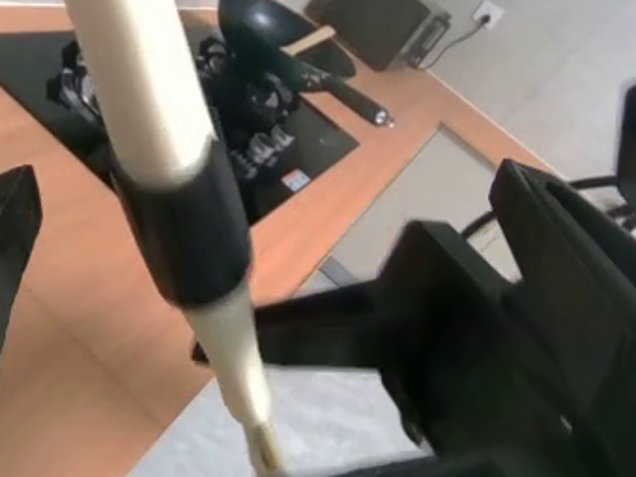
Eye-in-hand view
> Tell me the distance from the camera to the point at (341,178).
1.101 meters
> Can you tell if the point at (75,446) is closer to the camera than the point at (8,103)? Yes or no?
yes
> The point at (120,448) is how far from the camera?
0.454 meters
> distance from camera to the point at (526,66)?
1.755 meters
